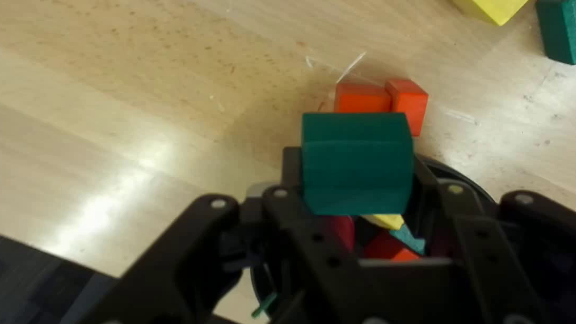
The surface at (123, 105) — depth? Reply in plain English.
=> The surface at (123, 105) sits about 0.284 meters away.
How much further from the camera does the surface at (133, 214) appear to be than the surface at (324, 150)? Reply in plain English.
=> It's 0.179 meters deeper.
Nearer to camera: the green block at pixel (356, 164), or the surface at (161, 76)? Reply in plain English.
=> The green block at pixel (356, 164) is closer.
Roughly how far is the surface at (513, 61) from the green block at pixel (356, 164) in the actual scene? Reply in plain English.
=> Approximately 0.182 meters.
